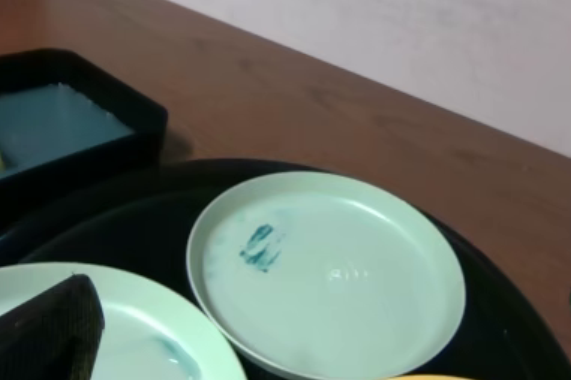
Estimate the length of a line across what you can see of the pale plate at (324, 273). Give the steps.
Real span ≈ 18.1 cm
Opposite edges: (199, 217), (447, 340)
Span in pixels = sqrt((447 - 199)^2 + (340 - 217)^2) = 277 px
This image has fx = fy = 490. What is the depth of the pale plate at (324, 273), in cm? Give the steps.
Depth = focal length * real span / span in pixels = 490 * 18.1 / 277 = 32.0 cm
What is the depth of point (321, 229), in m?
0.374
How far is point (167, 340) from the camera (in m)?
0.268
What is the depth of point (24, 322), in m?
0.074
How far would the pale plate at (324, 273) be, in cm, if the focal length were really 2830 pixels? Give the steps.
Depth = focal length * real span / span in pixels = 2830 * 18.1 / 277 = 184.9 cm
